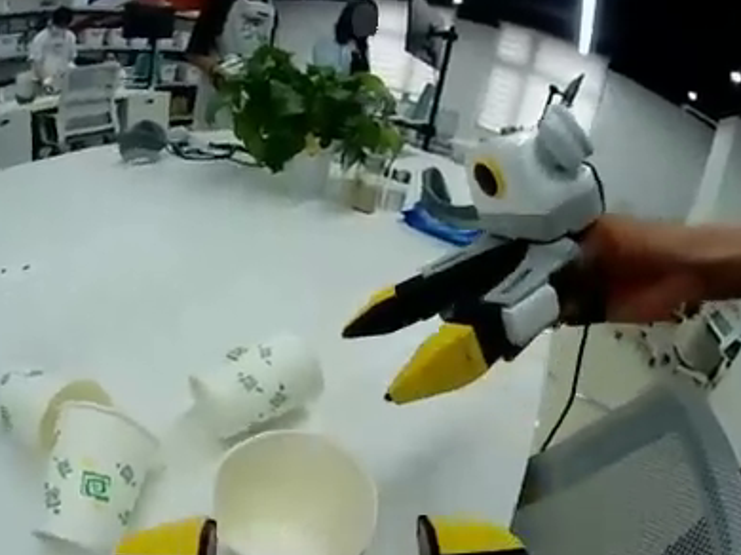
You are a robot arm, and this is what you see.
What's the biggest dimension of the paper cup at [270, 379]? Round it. 10 cm
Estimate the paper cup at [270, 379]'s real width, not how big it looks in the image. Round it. 6 cm
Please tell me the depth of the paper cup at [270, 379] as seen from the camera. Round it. 29 cm
